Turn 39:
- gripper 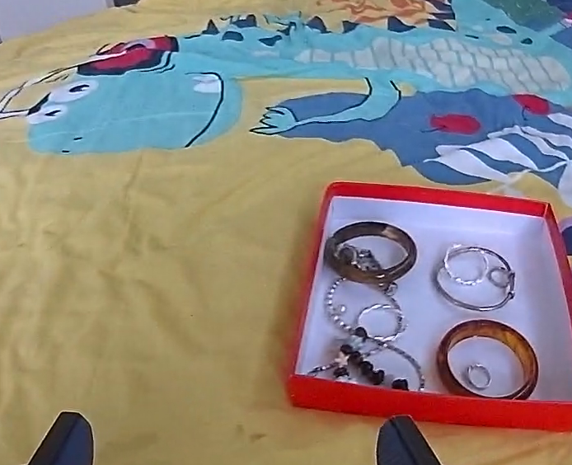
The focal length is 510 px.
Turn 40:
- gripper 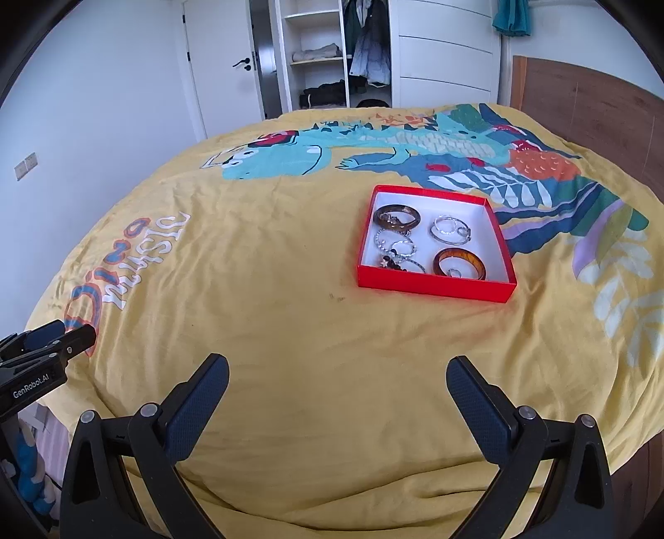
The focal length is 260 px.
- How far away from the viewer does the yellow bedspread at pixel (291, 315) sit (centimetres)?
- 29.3 centimeters
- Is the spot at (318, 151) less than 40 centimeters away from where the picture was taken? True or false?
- false
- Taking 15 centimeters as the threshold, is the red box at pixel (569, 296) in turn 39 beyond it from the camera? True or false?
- true
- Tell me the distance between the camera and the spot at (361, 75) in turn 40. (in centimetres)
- 121.7 centimeters
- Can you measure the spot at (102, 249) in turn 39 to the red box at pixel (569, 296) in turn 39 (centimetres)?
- 40.7 centimeters
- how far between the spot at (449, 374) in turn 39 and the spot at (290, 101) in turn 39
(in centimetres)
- 44.0 centimeters
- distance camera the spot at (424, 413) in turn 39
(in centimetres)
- 29.7 centimeters
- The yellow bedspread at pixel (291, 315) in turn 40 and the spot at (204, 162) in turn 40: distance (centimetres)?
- 79.0 centimeters
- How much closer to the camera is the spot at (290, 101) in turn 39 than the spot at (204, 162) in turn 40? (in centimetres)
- 10.2 centimeters
